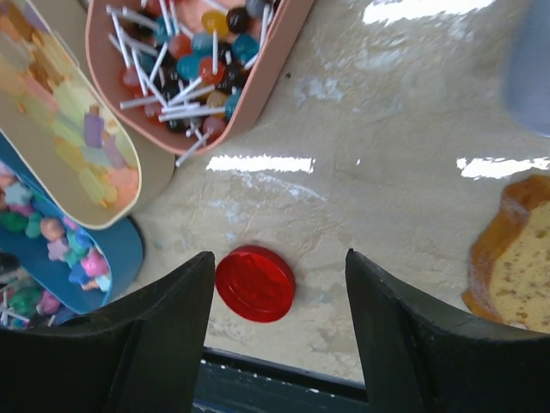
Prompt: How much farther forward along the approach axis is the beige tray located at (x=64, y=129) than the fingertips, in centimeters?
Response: 13.8

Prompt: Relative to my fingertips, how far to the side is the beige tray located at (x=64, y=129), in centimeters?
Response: 17.1 left

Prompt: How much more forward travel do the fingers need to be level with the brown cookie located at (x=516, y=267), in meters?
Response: 0.006

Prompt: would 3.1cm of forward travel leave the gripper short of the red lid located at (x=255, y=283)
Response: yes

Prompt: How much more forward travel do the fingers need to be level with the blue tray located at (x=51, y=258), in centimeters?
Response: 9.1

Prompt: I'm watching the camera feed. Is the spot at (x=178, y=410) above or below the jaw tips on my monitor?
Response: below

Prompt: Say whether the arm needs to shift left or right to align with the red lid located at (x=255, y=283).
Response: left

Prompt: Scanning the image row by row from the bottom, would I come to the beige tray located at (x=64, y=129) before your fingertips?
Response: no

